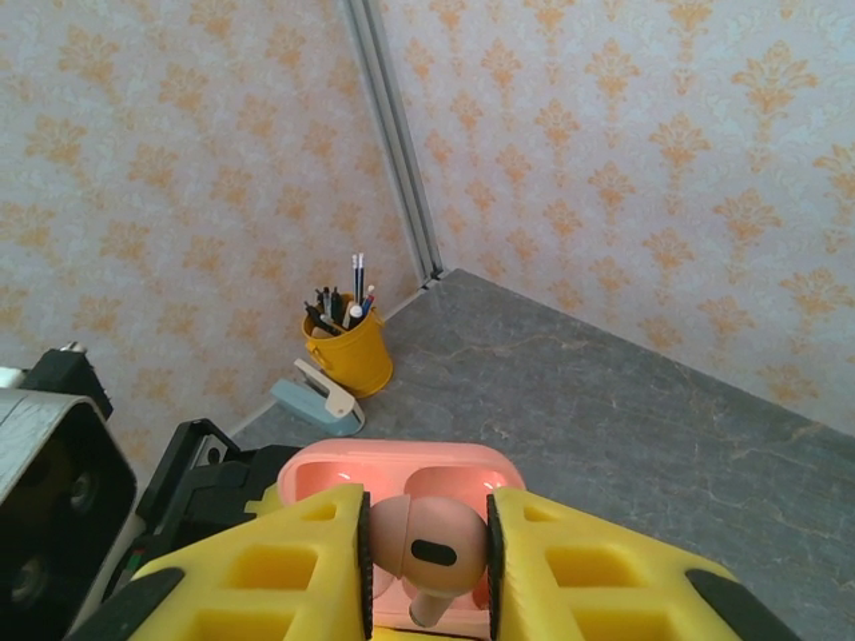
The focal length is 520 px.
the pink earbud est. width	18 millimeters.
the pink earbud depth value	86 millimeters.
